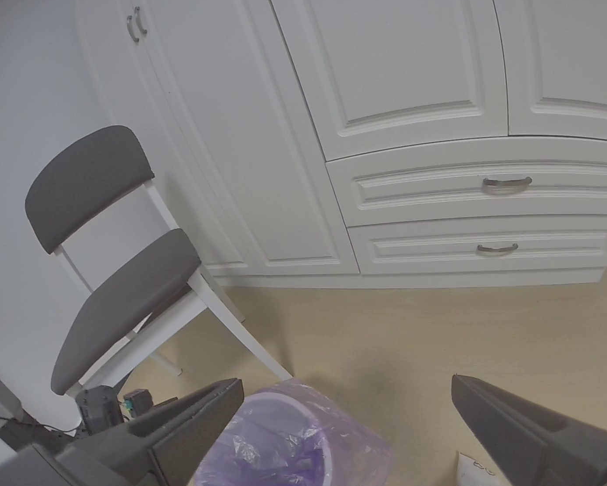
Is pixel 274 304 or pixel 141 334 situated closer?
pixel 141 334

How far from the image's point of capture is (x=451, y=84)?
0.320 meters

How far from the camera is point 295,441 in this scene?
0.271 metres

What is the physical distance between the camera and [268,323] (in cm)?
80.0

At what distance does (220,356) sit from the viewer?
75.3 centimetres

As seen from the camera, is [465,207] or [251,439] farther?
[465,207]

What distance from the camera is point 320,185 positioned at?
0.571 m

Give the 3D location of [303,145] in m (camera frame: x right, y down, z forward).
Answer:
(-0.005, -0.231, 0.523)

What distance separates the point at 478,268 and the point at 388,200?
1.065 ft

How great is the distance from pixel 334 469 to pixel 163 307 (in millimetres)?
366

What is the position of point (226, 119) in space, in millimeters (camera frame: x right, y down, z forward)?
(-206, -319, 556)

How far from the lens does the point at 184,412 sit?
5.6 cm

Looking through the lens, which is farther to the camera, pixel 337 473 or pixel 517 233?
pixel 517 233

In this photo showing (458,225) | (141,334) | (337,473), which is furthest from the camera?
(458,225)

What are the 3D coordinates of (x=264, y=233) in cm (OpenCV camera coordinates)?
(-12.7, -3.3, 75.5)

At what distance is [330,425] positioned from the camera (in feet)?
0.832

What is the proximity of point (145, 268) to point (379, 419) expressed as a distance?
60.5 centimetres

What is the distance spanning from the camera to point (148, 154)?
743mm

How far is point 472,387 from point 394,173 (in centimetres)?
48.1

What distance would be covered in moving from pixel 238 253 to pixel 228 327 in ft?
1.612

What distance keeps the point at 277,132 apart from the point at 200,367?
2.651 ft

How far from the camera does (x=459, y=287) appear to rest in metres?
0.582

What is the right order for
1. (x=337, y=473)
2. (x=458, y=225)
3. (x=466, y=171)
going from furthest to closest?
(x=458, y=225), (x=466, y=171), (x=337, y=473)
